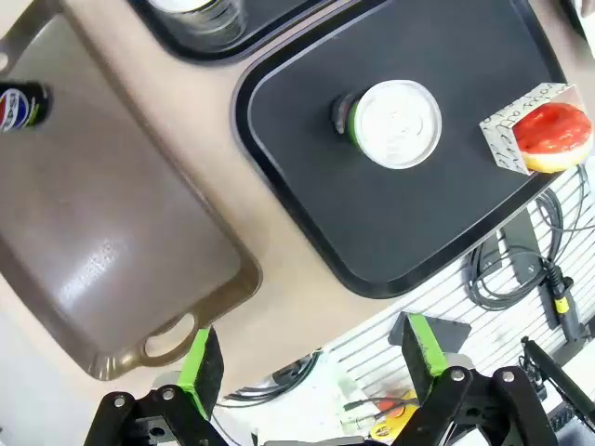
camera depth of pixel (583, 216): 50 cm
the blue-labelled can at pixel (20, 104) depth from viewpoint: 21 cm
closer: pixel (53, 29) or pixel (104, 372): pixel (53, 29)
pixel (517, 47)-pixel (105, 356) closer to camera: pixel (517, 47)
pixel (257, 376) range from camera: 38 cm
